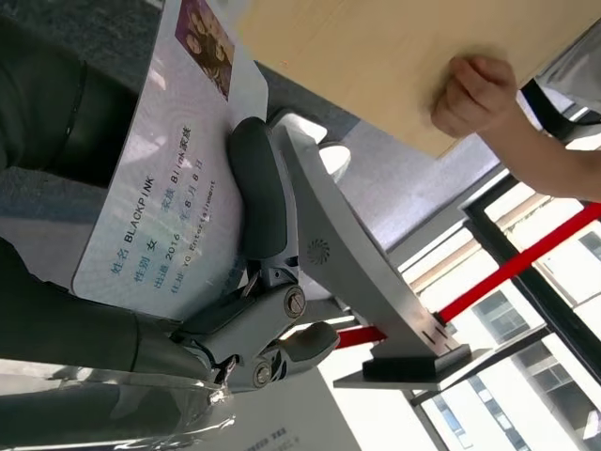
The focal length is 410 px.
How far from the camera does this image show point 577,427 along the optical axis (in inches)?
124.92

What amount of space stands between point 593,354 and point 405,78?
3471 mm

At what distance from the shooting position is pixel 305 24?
330 millimetres

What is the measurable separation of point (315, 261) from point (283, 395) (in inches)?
89.88

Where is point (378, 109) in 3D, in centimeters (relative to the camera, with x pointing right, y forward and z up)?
(8.9, 47.8, 13.4)

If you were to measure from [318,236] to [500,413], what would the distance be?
3022 millimetres

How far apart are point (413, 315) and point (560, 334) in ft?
8.464

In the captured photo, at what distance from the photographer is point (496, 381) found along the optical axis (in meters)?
3.544

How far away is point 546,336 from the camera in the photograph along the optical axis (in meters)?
3.369

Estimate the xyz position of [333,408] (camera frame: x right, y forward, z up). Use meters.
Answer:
(0.243, 3.021, -1.363)

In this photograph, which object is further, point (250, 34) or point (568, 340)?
point (568, 340)

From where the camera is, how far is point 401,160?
2421 mm

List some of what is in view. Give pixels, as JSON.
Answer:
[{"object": "white ID card", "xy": [166, 169]}]

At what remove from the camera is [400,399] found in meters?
3.763

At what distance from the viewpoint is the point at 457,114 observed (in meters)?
0.499

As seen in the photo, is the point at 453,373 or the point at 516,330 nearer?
the point at 453,373

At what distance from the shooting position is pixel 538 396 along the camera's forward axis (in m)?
3.348

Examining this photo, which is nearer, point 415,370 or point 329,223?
point 415,370
